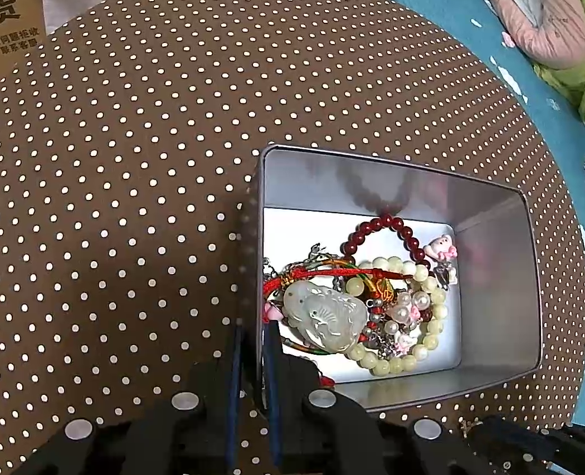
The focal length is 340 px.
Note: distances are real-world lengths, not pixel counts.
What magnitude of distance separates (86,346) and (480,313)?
0.21m

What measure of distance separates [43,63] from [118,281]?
17.0cm

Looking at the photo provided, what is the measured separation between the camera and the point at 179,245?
16.4cm

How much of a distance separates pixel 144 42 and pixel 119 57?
0.02 meters

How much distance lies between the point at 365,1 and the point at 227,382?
1.075 feet

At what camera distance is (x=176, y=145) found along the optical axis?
0.18 metres

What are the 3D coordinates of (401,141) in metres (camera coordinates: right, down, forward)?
(0.075, -0.065, 0.219)

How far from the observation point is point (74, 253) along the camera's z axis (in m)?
0.15

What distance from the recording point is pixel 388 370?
169mm

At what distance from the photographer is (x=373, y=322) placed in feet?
0.55

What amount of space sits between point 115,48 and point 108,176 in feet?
0.33

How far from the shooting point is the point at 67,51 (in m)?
0.17

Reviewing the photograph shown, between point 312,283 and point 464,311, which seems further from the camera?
point 464,311

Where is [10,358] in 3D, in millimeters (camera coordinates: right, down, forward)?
(-144, 62, 123)

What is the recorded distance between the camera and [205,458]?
59 mm

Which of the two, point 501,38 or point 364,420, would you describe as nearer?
point 364,420

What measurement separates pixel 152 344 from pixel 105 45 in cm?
19.9

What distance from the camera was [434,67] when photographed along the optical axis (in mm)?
257

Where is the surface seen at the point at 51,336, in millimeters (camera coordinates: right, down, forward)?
(-119, 49, 134)

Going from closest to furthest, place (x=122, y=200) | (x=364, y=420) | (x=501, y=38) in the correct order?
(x=364, y=420) → (x=122, y=200) → (x=501, y=38)

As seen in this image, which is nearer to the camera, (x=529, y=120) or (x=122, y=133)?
(x=122, y=133)

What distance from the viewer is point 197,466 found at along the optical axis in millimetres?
59

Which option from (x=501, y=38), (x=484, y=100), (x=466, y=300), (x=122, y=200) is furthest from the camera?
(x=501, y=38)
